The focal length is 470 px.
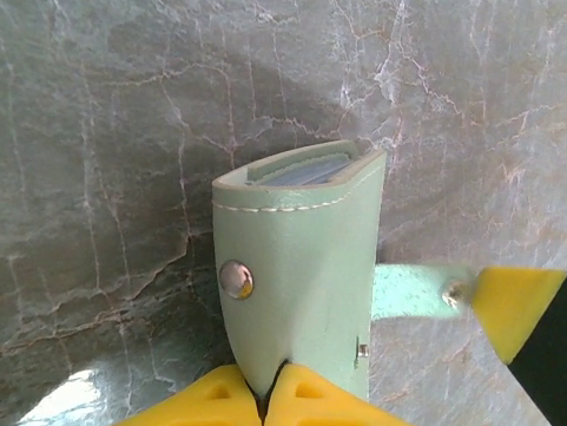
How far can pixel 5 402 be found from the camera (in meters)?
0.081

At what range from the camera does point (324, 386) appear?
3.25 inches

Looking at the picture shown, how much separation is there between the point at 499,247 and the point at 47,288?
0.789 ft

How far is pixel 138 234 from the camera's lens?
0.311 ft

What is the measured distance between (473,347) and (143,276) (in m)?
0.225

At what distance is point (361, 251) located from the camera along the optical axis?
0.396 ft

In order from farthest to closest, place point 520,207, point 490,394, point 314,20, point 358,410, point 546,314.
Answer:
1. point 490,394
2. point 520,207
3. point 546,314
4. point 314,20
5. point 358,410

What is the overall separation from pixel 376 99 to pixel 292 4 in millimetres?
46

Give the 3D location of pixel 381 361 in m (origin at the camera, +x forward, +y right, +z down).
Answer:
(0.187, 0.039, 0.060)

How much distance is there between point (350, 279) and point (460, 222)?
118 millimetres

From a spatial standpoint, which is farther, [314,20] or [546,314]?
[546,314]

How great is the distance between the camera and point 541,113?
0.265 metres

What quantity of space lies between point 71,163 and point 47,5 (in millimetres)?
26

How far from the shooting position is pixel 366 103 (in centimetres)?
14.4

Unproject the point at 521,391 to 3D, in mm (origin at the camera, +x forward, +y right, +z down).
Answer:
(373, 188, 141)

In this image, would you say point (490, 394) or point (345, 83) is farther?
point (490, 394)

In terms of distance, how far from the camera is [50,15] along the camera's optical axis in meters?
0.075

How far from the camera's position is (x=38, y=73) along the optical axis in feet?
0.247

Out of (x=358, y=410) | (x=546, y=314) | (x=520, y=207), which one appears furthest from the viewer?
(x=520, y=207)

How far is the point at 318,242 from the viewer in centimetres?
9.0

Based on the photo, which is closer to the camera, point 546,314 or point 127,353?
point 127,353

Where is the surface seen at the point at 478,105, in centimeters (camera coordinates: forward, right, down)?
(20.2, 8.2, -4.5)
